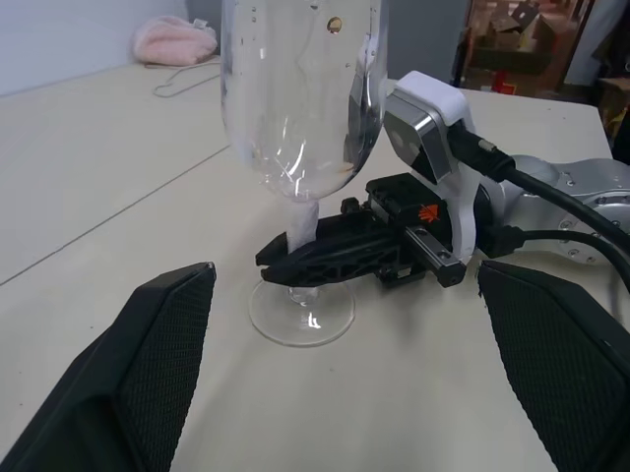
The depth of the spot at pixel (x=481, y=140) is 6.6 inches.
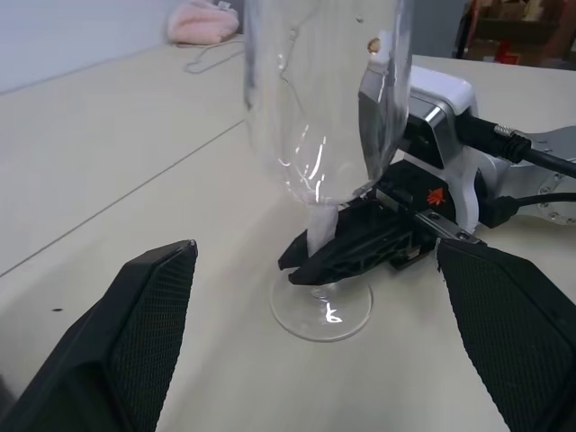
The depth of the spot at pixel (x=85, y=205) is 12.4 inches.
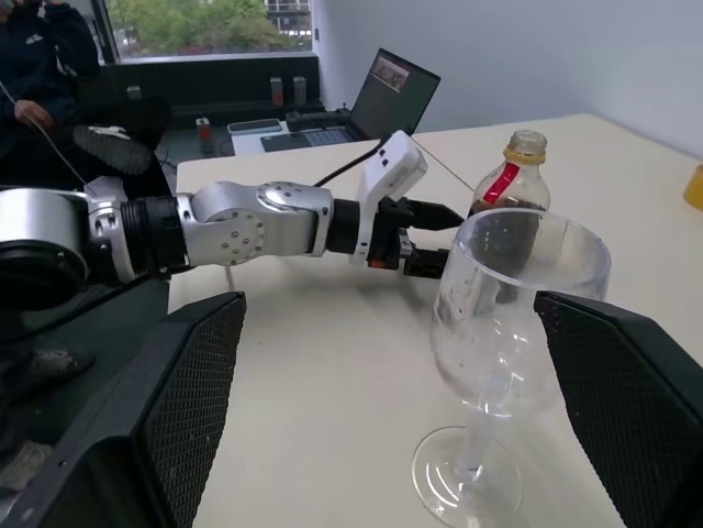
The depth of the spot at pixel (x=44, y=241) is 10.4 inches.
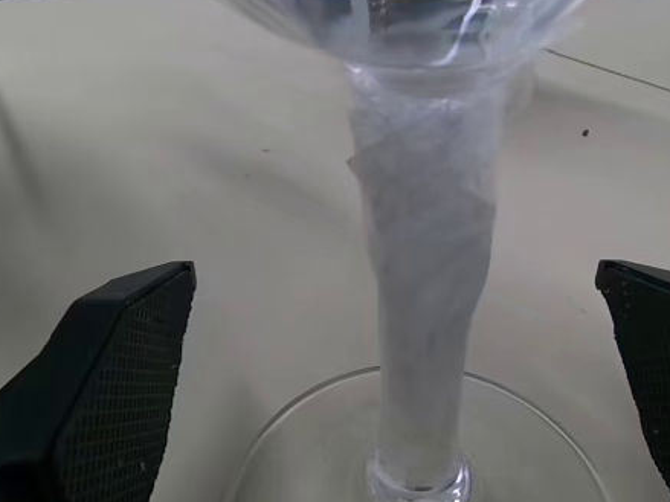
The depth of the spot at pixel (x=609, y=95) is 10.8 inches.
